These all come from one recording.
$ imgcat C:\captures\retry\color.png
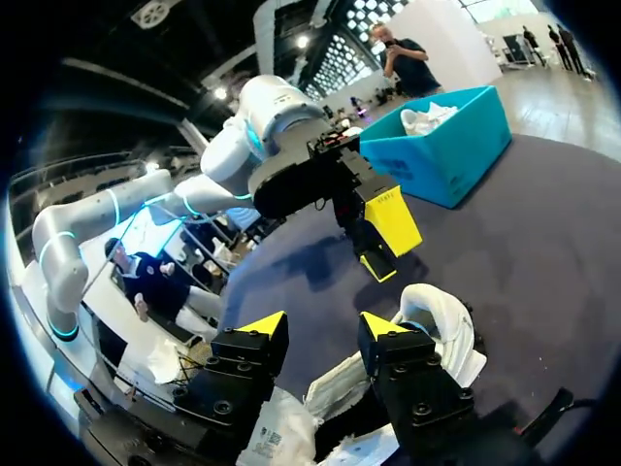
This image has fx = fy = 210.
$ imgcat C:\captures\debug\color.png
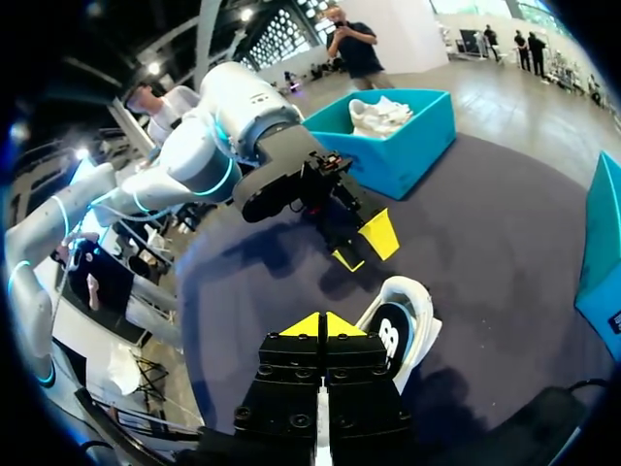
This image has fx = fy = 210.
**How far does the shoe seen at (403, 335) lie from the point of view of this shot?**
The depth is 0.160 m.

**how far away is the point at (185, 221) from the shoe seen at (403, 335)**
Best guess: 3.797 m.

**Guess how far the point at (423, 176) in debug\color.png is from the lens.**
Around 0.399 m.

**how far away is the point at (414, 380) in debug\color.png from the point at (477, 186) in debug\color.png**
Around 0.368 m.

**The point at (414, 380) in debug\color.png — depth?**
0.201 m or so.

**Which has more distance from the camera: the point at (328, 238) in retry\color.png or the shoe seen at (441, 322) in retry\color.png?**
The point at (328, 238) in retry\color.png is the farther one.

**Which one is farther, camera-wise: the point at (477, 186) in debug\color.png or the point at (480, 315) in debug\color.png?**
The more distant is the point at (477, 186) in debug\color.png.

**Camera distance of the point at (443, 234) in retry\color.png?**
Roughly 0.282 m.

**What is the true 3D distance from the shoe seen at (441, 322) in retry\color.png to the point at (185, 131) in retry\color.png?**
Looks like 7.027 m.

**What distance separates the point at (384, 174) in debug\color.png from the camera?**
0.365 m from the camera.

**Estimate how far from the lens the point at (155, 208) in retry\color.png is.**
It's roughly 0.433 m from the lens.

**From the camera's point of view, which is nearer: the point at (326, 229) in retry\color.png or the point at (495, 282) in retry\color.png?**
I'd say the point at (495, 282) in retry\color.png.

